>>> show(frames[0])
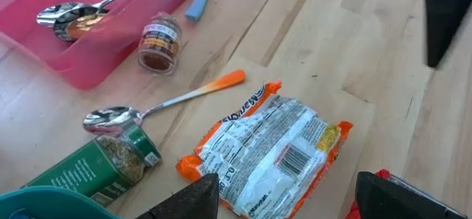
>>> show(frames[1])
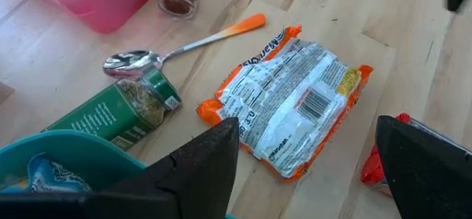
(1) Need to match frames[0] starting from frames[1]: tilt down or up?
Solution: Up.
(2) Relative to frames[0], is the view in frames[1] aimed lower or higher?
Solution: Lower.
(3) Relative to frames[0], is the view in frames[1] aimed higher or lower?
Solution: Lower.
